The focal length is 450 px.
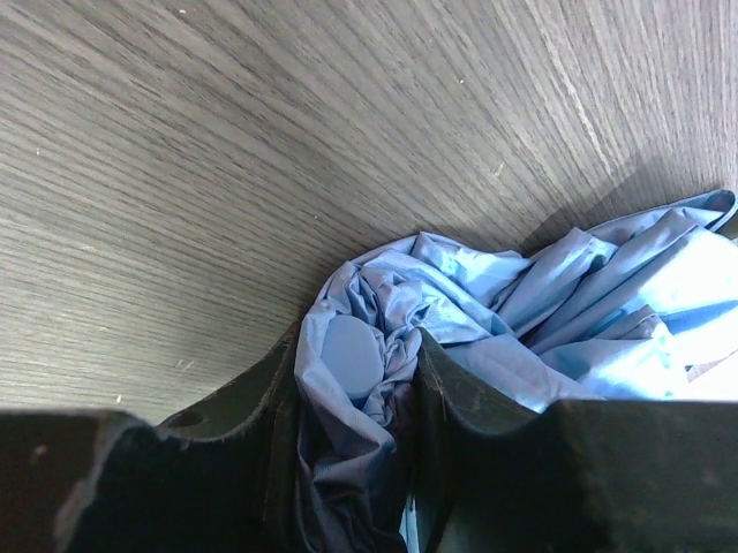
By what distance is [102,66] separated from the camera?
77 mm

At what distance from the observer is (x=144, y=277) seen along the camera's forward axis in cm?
11.1

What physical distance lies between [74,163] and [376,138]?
0.212 ft

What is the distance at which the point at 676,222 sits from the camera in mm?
160

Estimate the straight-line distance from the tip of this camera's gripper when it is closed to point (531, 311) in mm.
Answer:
65

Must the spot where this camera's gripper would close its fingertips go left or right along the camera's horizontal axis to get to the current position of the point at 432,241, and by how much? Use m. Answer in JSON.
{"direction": "right", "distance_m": 0.023}

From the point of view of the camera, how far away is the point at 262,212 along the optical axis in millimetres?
112

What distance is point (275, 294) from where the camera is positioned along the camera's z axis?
13.5cm

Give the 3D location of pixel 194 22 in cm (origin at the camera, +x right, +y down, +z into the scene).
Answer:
(-3.1, -4.5, 7.8)

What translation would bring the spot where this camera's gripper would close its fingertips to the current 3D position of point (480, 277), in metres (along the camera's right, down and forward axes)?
(0.042, -0.019, 0.009)

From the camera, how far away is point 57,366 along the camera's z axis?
119 mm

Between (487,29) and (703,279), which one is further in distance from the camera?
(703,279)

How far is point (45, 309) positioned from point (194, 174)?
49 millimetres

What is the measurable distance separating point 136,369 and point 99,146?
0.236 ft

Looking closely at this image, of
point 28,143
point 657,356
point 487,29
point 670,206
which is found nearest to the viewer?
point 28,143

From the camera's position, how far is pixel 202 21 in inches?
3.09

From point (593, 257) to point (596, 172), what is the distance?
0.099ft

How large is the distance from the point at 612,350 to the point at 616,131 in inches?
2.84

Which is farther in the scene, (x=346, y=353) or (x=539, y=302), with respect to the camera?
(x=539, y=302)

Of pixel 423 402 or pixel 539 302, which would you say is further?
pixel 539 302

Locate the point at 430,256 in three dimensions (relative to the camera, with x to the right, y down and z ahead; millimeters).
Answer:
(19, -7, 142)

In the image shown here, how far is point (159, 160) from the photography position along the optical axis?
3.65 inches

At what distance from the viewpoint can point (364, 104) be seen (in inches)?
4.05

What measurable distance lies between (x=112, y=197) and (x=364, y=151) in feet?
0.189

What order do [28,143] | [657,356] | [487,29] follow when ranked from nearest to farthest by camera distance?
[28,143], [487,29], [657,356]

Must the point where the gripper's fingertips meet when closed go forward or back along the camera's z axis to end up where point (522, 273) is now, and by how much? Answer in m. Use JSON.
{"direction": "forward", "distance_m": 0.019}

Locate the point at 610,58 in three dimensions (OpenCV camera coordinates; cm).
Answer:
(6.7, -6.1, 12.4)
